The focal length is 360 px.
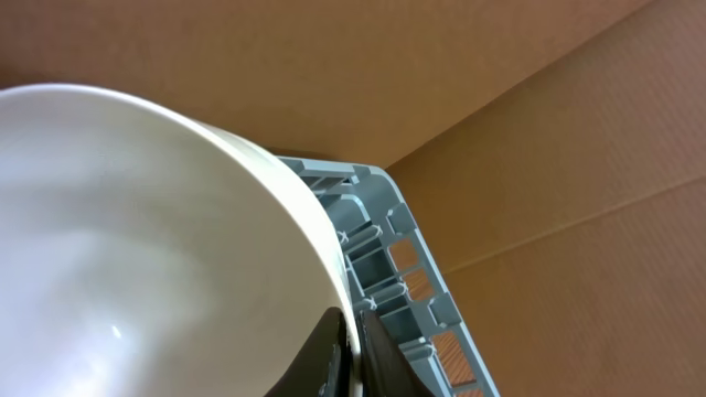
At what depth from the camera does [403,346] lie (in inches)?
13.35

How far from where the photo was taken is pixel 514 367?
50.5 centimetres

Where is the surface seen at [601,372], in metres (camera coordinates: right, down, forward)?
(0.321, 0.223, 0.451)

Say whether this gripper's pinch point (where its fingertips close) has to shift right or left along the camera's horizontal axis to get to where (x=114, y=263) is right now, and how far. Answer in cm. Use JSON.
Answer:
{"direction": "left", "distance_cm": 8.4}

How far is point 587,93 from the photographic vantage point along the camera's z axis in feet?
1.441

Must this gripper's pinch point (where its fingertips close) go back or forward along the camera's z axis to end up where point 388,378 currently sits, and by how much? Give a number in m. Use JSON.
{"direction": "back", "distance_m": 0.035}

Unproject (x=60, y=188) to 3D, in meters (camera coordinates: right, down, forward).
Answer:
(-0.088, -0.003, 0.108)

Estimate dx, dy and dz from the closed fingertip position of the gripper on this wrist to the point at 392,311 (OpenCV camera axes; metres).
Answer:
(0.042, 0.078, 0.256)

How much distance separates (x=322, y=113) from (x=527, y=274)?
1.248ft

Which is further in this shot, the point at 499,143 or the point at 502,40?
the point at 499,143

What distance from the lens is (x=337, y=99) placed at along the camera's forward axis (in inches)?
10.61

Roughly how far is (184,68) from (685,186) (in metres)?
0.514

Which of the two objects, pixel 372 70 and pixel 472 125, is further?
pixel 472 125

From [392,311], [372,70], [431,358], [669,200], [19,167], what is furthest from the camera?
[669,200]

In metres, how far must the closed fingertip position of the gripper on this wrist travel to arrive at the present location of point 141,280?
0.084

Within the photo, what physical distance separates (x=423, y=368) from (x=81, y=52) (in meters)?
0.332

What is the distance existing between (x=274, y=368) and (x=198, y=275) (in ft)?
0.146

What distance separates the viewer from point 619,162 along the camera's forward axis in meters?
0.428

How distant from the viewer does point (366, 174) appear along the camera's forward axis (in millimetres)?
338

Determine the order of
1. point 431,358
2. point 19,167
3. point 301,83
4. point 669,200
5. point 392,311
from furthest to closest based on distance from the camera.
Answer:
1. point 669,200
2. point 392,311
3. point 431,358
4. point 301,83
5. point 19,167

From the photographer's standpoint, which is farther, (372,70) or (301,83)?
(372,70)

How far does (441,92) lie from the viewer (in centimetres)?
35.6

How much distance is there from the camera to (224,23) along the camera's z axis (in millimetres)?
155

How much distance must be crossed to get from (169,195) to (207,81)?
0.090 meters

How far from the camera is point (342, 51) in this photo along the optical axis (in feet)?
0.709

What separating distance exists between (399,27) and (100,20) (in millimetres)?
157

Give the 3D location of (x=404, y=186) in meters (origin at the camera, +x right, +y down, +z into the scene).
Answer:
(0.087, -0.016, 0.572)
